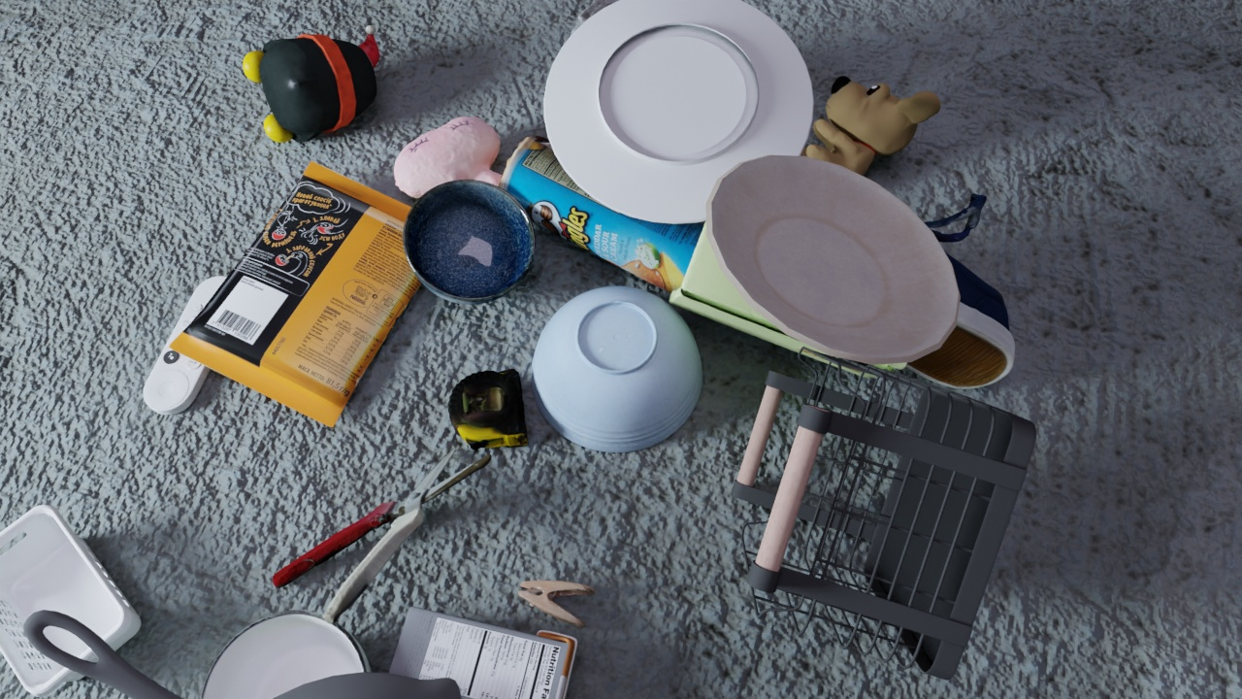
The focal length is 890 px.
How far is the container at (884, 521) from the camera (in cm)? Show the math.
Endpoints: (739, 464), (998, 555)
True size: about 18.7 cm
Size in pixels = sqrt((998 - 739)^2 + (555 - 464)^2) = 275 px
Distance from the camera = focal length * true size / size in pixels = 890 * 18.7 / 275 = 60.5 cm
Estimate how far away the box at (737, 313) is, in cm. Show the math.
Endpoints: (704, 226), (826, 363)
True size: about 14.6 cm
Size in pixels = sqrt((826 - 704)^2 + (363 - 226)^2) = 183 px
Distance from the camera = focal length * true size / size in pixels = 890 * 14.6 / 183 = 71.0 cm
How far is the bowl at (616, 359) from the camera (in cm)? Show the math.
Endpoints: (531, 369), (702, 369)
True size: about 14.4 cm
Size in pixels = 702 - 531 = 171 px
Distance from the camera = focal length * true size / size in pixels = 890 * 14.4 / 171 = 74.9 cm
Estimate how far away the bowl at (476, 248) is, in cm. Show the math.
Endpoints: (403, 240), (534, 240)
True size: about 11.8 cm
Size in pixels = 534 - 403 = 131 px
Distance from the camera = focal length * true size / size in pixels = 890 * 11.8 / 131 = 80.2 cm
